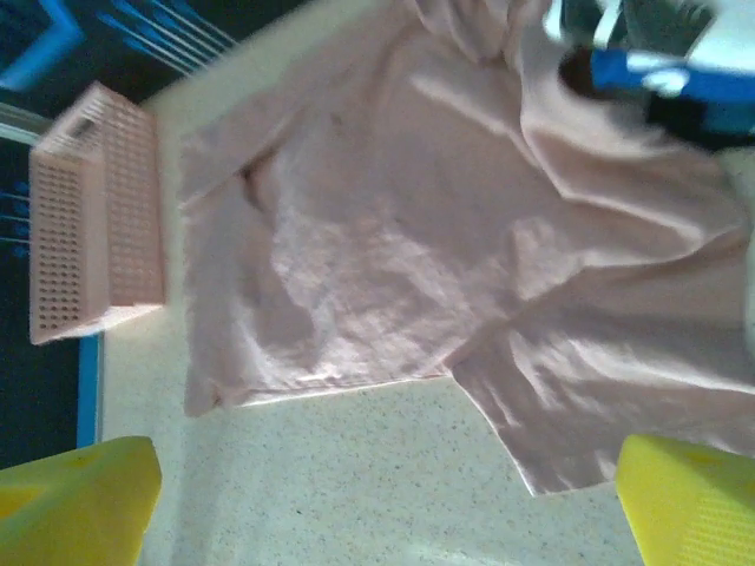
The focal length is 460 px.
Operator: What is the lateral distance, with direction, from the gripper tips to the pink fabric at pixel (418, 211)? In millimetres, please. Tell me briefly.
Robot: Just about 33 mm right.
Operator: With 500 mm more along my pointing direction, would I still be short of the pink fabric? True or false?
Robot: false
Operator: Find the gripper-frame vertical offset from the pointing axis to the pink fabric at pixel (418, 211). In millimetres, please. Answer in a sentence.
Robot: It's 54 mm down in the gripper's frame.
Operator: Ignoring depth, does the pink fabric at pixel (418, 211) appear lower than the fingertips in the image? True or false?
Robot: False.
